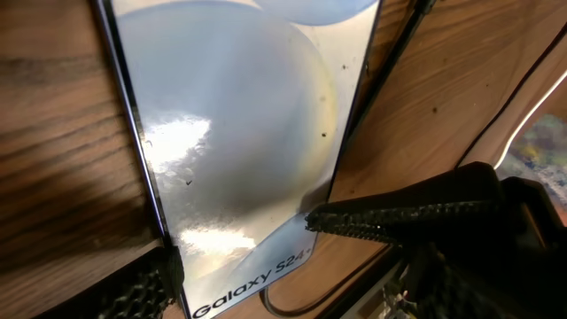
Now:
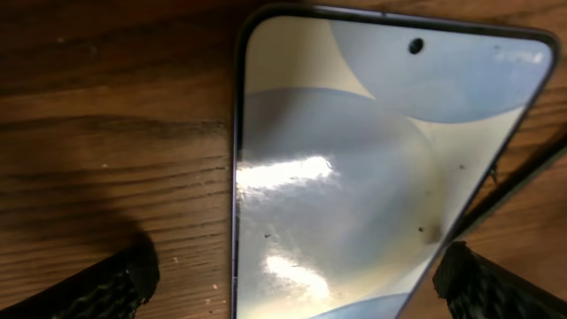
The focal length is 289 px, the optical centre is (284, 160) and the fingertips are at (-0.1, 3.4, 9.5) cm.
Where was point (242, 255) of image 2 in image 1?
[168, 212]
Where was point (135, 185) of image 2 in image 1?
[15, 159]
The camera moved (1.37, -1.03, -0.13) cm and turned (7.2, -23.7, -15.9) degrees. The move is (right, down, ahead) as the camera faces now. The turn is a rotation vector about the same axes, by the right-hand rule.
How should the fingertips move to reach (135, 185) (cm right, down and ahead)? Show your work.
Match in image 1: (15, 159)
Lens distortion: small
With the camera's turn undone = (15, 159) rotated by (-7.2, 23.7, 15.9) degrees = (186, 149)
Parallax in x = 186 - 135 = 51 px
Pixels from centre = 186 - 284 = -98 px
Depth = (focal length * move right - pixels from centre * move ahead) / parallax = (289 * 1.37 - (-98) * (-0.13)) / 51 = (395.93 - 12.74) / 51 = 383.19 / 51 = 7.5 cm
Right of the camera = (x - centre x) * depth / focal length = (135 - 284) * 7.5 / 289 = -3.9 cm
Down from the camera = (y - centre y) * depth / focal length = (185 - 160) * 7.5 / 289 = 0.6 cm
Offset = (right, down, depth) - fingertips = (-3.9, 0.6, 7.5) - (-0.1, 3.4, 9.5) = (-3.8, -2.8, -2.0) cm
Between the fingers? no
